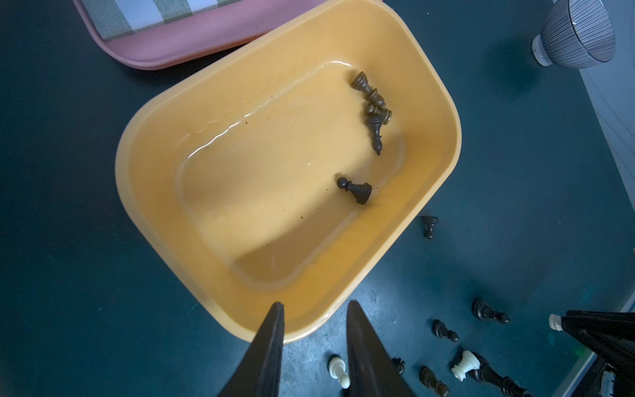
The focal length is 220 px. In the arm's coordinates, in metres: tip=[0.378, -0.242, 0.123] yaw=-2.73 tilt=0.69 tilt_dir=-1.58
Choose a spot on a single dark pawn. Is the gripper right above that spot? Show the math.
Single dark pawn: pixel (356, 190)
Going straight down, the gripper lands at: (276, 274)
Error right in the image ≈ 0.076 m
Error up in the image ≈ 0.072 m
Image right, in the arm's axes = (cos(yaw), sin(yaw)) = (cos(-2.73), sin(-2.73)) = (-0.916, -0.400)
Image up, in the arm's axes = (-sin(yaw), cos(yaw)) = (0.400, -0.916)
Move = error right * image right + error up * image up = 0.076 * (-0.916, -0.400) + 0.072 * (0.400, -0.916) = (-0.041, -0.096) m
Target = tip + move = (0.378, -0.242) + (-0.041, -0.096) = (0.337, -0.338) m
Distance to move = sqrt((-0.041)^2 + (-0.096)^2) = 0.104 m
Lined up (within 0.02 m)? 0.104 >= 0.02, so no
